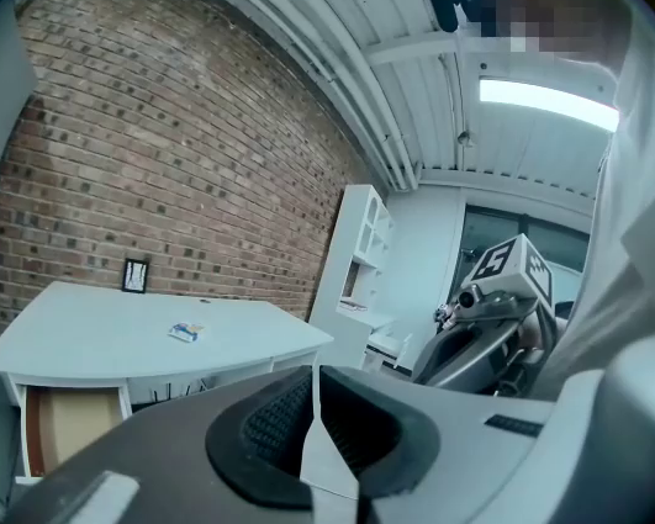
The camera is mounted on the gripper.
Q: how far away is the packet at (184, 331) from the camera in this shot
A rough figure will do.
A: 48 cm.
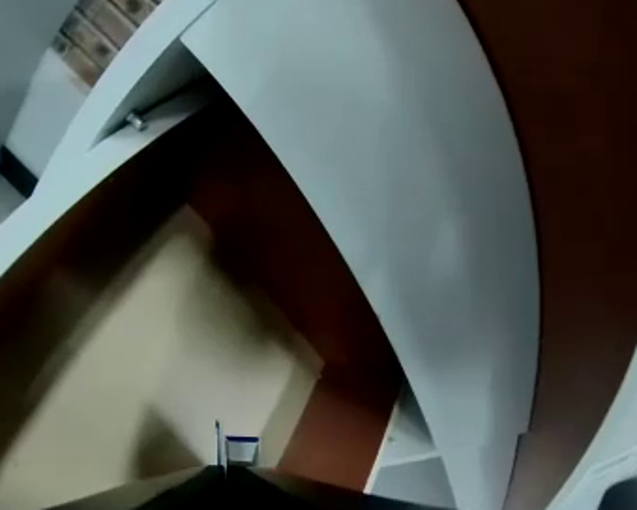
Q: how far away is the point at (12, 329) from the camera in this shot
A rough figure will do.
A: 10 cm.
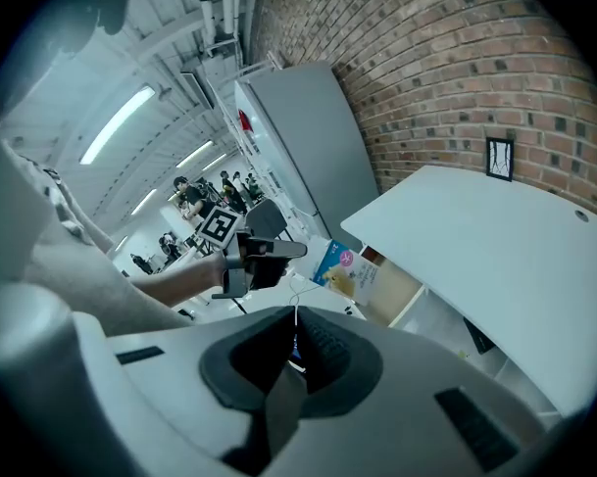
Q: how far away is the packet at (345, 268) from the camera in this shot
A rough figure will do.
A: 27 cm.
